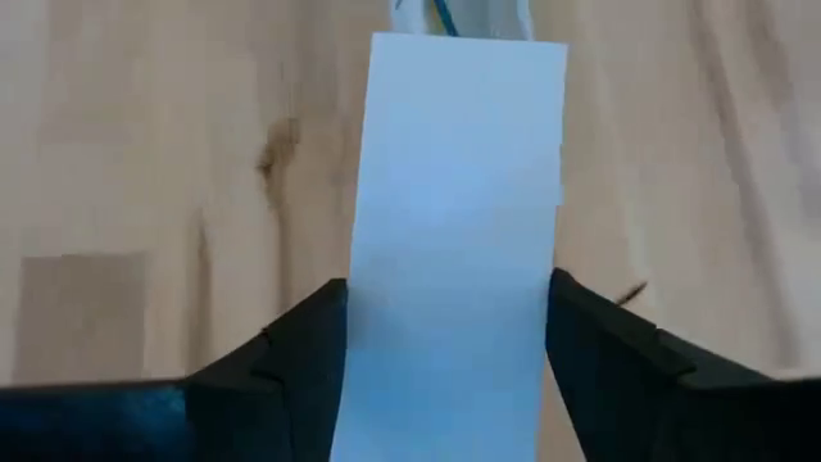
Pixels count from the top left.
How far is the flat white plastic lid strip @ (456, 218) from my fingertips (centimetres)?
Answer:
My estimate: 2.6 centimetres.
